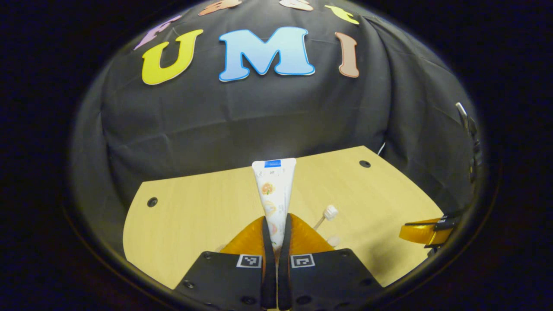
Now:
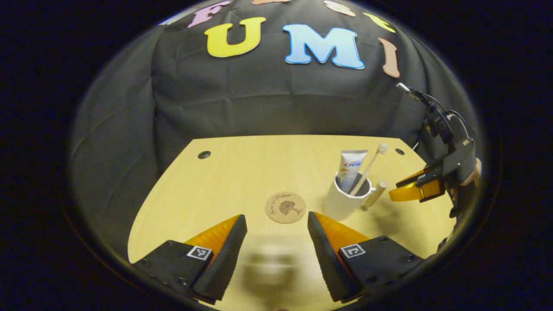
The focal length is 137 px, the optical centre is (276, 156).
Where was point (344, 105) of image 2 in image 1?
[294, 122]
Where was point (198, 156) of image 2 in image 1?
[148, 204]
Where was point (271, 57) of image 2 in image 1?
[205, 77]
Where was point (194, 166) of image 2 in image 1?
[145, 216]
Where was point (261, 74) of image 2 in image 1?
[194, 100]
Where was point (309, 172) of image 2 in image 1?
[257, 217]
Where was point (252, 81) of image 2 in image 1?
[185, 111]
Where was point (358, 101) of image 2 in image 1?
[310, 115]
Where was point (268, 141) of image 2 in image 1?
[212, 178]
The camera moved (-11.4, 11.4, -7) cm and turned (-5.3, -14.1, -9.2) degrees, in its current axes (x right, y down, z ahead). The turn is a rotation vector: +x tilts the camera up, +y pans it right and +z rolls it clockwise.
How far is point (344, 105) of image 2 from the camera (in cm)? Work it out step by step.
Same point in image 1: (294, 122)
Lens distortion: too large to triangulate
Depth by eye ≈ 67.8 cm
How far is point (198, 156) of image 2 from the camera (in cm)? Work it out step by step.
Same point in image 1: (148, 204)
Lens distortion: too large to triangulate
Depth by eye ≈ 58.9 cm
